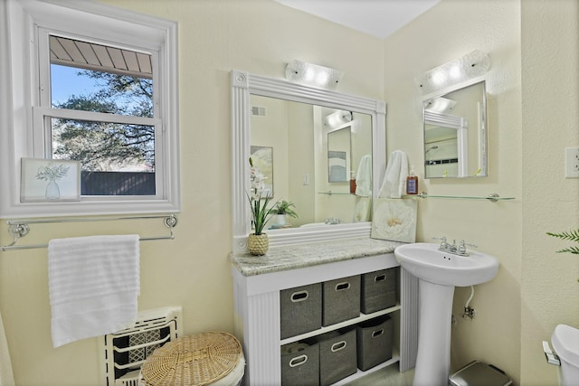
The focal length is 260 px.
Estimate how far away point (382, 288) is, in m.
1.667
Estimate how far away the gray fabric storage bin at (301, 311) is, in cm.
141.5
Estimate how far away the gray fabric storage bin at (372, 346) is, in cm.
168.3
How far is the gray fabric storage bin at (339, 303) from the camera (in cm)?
153.2
